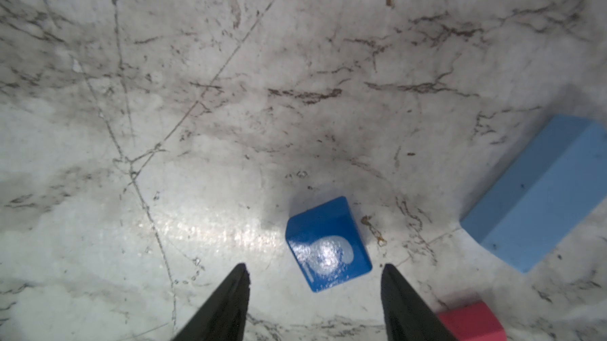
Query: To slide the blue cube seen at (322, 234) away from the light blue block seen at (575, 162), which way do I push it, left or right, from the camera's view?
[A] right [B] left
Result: B
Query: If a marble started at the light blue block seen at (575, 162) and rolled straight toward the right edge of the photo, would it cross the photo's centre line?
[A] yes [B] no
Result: B
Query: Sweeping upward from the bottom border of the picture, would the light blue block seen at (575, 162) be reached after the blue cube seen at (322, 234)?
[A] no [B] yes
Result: B
